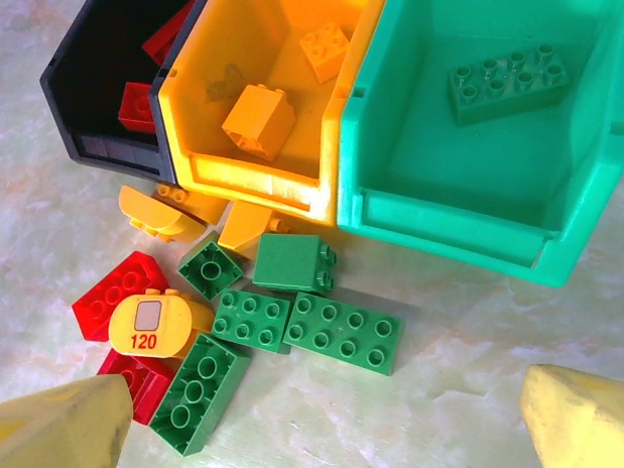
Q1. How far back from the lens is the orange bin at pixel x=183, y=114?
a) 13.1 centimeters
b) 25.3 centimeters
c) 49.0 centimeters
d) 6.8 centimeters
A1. b

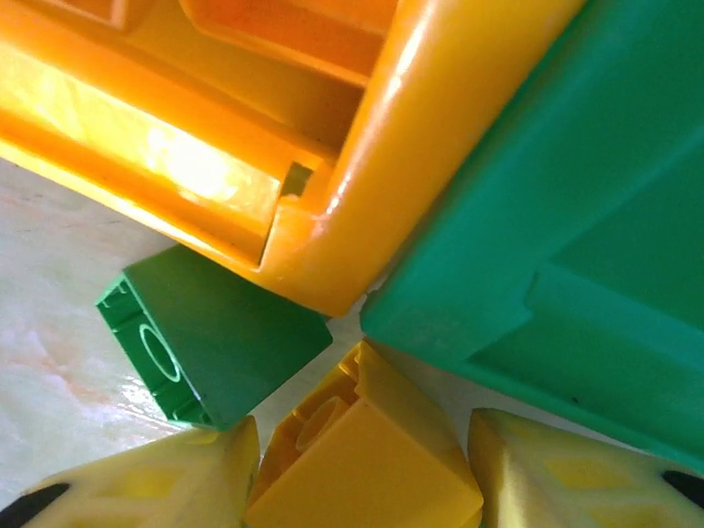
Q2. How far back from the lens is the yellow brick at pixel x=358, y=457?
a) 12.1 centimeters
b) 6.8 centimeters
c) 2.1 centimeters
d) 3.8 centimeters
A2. b

